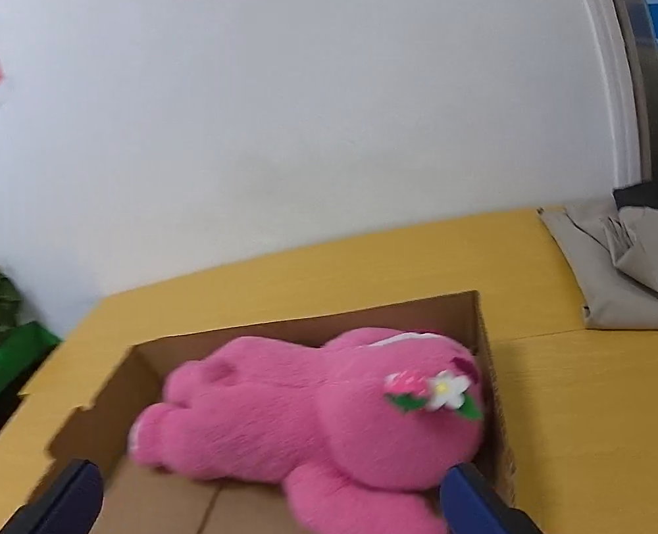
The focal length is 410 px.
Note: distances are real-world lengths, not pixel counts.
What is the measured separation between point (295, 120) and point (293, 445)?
24.89 inches

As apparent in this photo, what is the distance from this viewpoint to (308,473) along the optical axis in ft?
0.965

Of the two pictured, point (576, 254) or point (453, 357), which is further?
point (576, 254)

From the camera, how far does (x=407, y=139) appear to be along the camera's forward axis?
758 mm

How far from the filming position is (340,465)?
29.4 cm

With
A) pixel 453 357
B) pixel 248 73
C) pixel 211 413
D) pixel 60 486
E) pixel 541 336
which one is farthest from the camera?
pixel 248 73

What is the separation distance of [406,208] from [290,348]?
0.536 meters

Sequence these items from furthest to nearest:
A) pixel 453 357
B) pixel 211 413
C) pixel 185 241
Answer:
pixel 185 241, pixel 211 413, pixel 453 357

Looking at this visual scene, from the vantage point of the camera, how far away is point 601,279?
17.48 inches

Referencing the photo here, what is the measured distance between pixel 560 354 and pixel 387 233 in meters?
0.463

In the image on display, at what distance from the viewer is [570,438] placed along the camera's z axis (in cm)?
30.4

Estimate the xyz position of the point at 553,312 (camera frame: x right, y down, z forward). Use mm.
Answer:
(292, 44, 467)

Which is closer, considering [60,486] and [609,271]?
[60,486]

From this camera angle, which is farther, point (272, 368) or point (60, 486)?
point (272, 368)

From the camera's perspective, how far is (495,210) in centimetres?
79.4

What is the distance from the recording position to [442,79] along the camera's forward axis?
27.28 inches

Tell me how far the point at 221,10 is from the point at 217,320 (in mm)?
607

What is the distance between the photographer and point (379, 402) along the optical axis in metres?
0.273

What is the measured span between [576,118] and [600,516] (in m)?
0.730

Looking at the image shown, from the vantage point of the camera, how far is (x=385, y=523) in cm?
24.9

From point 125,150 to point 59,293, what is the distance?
535 millimetres

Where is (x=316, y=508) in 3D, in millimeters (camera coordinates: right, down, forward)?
(-5, 185, 275)

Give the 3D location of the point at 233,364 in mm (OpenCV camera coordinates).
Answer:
(-86, 87, 352)
